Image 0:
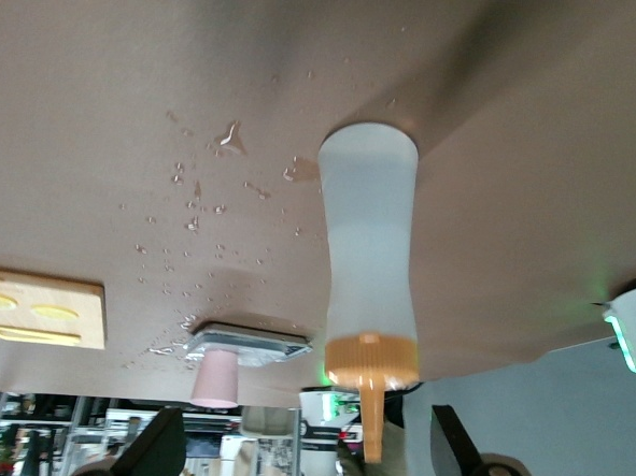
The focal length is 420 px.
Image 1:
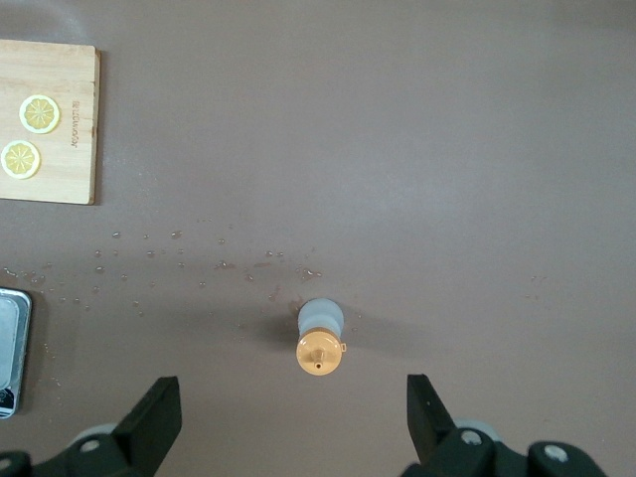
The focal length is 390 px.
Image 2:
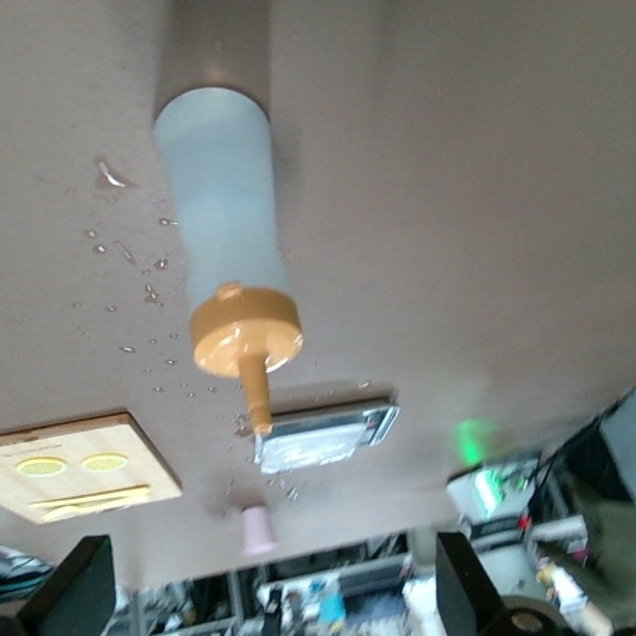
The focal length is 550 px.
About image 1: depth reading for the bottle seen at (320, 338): 44.8 cm
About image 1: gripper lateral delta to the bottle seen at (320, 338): 1.4 cm right
